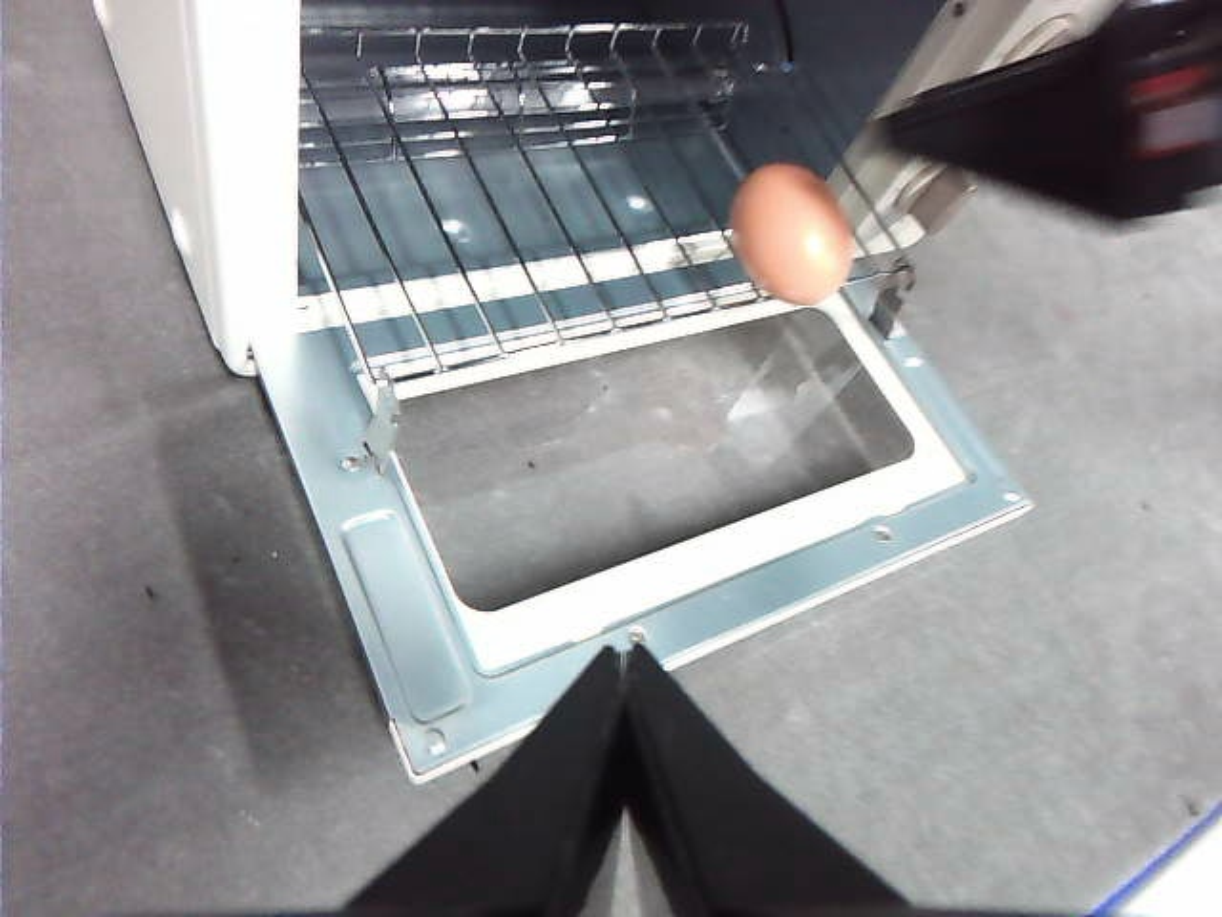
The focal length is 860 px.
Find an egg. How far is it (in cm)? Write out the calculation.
Pixel: (789, 234)
Edge pixels: (751, 174), (831, 295)
Size in pixels = sqrt((831 - 751)^2 + (295 - 174)^2) = 145 px
True size ≈ 5.4 cm
Distance = focal length * true size / size in pixels = 860 * 5.4 / 145 = 32.0 cm
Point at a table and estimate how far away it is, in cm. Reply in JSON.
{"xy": [136, 574], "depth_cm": 29.8}
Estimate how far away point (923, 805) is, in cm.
34.8
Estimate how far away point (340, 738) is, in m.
0.293
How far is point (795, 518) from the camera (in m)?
0.358
